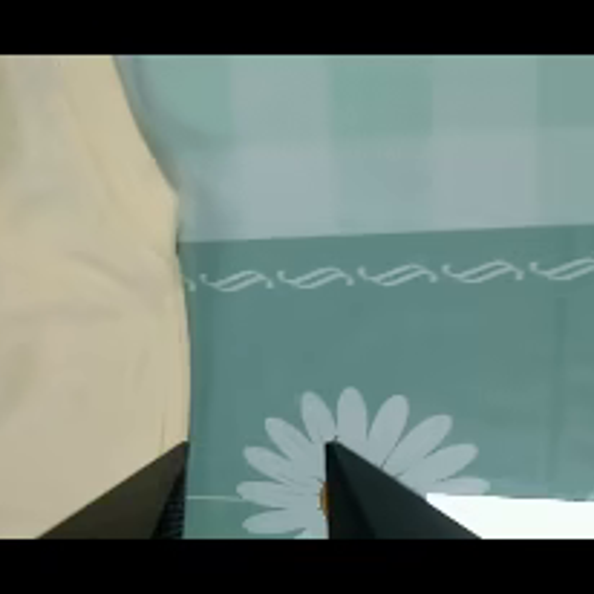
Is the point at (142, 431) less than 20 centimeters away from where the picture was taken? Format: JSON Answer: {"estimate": false}
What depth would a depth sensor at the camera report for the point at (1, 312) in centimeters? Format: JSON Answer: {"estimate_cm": 32.6}
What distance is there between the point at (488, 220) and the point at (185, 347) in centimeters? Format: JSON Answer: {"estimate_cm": 15.3}
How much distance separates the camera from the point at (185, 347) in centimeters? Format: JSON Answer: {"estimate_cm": 32.4}
